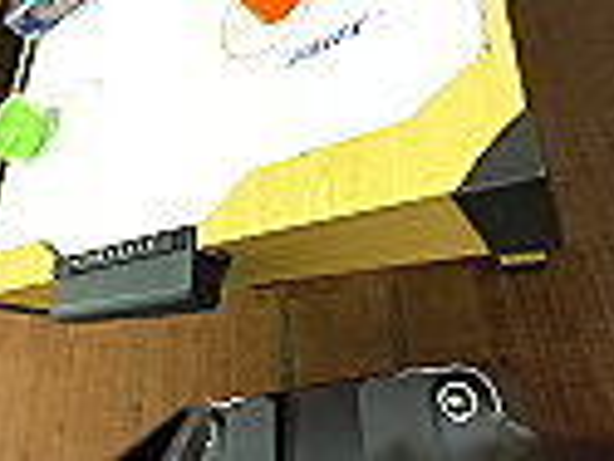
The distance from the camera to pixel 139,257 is 17.4in.
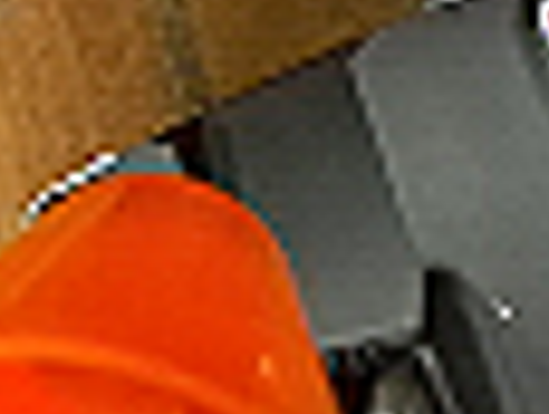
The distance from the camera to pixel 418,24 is 25.0in.
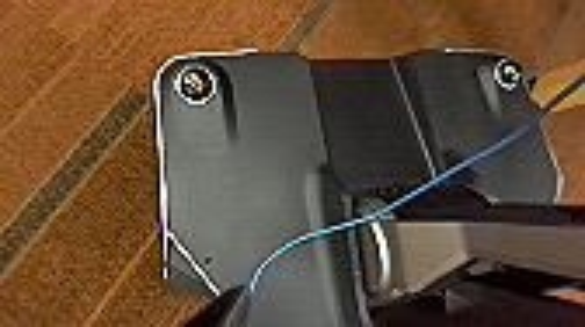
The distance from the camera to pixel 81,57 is 26.7in.
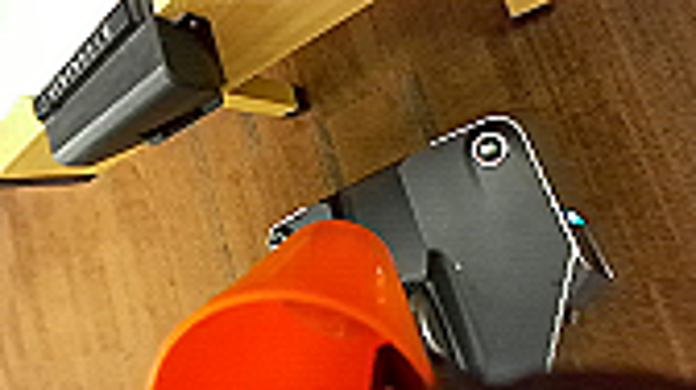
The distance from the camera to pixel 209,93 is 13.0in.
